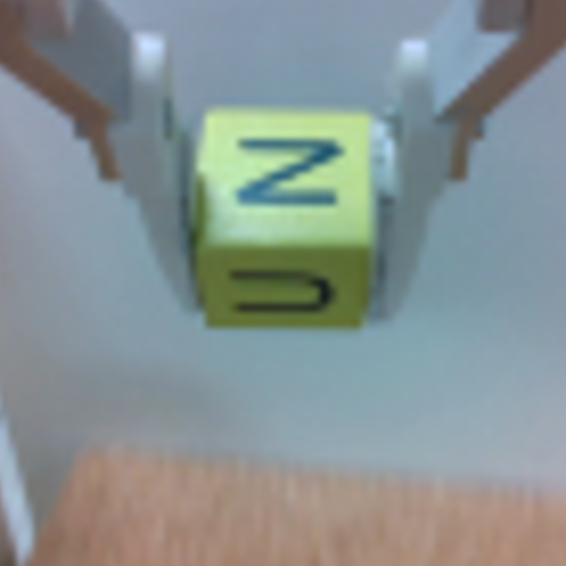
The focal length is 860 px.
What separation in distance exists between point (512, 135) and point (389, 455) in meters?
0.17

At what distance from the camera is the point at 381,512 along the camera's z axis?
1.298 ft

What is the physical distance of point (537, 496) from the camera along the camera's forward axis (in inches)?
15.72

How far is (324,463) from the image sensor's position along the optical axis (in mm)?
422

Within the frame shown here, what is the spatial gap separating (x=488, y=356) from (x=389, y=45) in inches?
5.90

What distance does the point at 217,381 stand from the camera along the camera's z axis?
42.1 cm

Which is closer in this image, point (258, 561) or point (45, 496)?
point (258, 561)

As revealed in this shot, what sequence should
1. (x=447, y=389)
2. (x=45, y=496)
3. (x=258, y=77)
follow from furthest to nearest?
1. (x=45, y=496)
2. (x=447, y=389)
3. (x=258, y=77)

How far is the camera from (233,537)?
389 mm

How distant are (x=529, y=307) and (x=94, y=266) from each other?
19.9cm

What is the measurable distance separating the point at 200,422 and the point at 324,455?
0.06m

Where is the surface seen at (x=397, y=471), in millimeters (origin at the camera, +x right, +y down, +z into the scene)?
(56, 91, 417)

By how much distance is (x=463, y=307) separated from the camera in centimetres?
38.5

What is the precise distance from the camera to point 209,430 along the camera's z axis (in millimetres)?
434

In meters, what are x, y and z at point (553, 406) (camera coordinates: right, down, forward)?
(0.126, 0.058, 0.401)

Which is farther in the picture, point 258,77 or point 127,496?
point 127,496

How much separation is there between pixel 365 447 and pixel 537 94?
0.19 meters

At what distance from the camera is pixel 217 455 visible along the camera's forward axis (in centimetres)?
43.4

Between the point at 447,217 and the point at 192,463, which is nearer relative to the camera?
the point at 447,217

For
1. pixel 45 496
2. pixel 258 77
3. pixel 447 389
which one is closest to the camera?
pixel 258 77

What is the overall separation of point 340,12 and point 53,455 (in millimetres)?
273

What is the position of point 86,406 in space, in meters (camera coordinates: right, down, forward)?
(-0.099, 0.062, 0.442)

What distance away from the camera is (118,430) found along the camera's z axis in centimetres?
44.4
